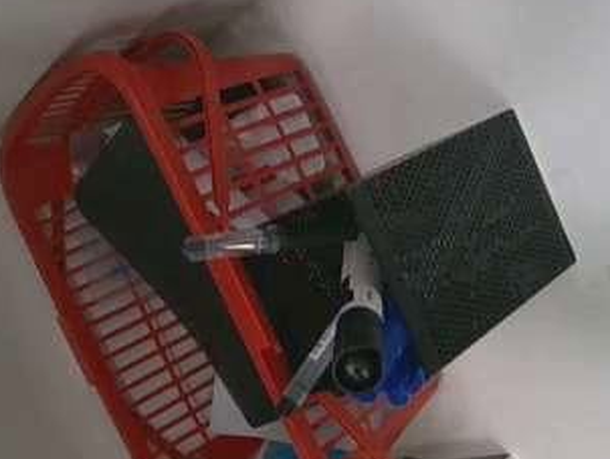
<question>Where along the depth axis is the spot at pixel column 176, row 182, counting from the camera? I need it in inches. Just the number.</question>
<answer>12.3</answer>
<question>From where the camera sits, does the spot at pixel column 237, row 211 lie nearer than the spot at pixel column 439, row 209?</question>
<answer>nope</answer>
<question>Let me know the depth of the spot at pixel column 31, row 13. I need it in inches. Just the number.</question>
<answer>11.2</answer>
<question>How far from the spot at pixel column 31, row 13 is the spot at pixel column 520, row 273? I need it in inches. Just the number.</question>
<answer>8.0</answer>
<question>How far does the camera sit from the spot at pixel column 419, row 322? I need it in inches. Just the number.</question>
<answer>10.4</answer>
